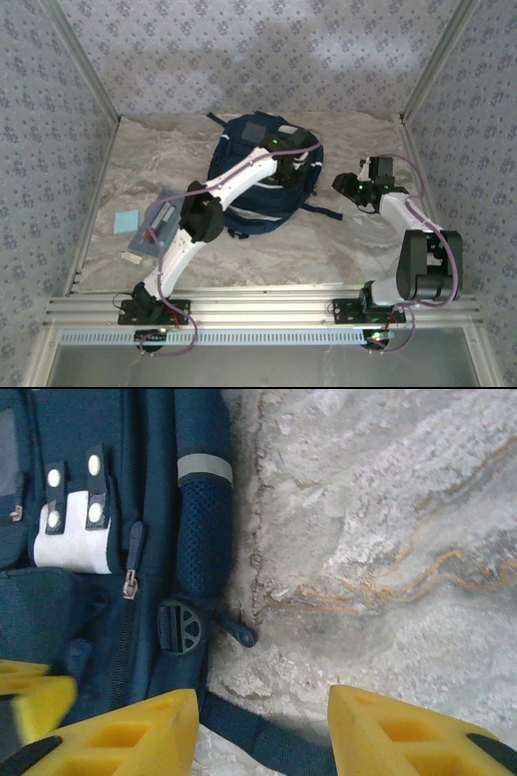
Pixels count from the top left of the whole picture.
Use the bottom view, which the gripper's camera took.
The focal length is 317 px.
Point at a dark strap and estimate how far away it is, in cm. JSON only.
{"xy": [267, 737], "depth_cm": 18.8}
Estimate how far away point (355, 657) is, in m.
0.164
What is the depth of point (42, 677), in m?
0.180
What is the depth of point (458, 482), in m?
0.141
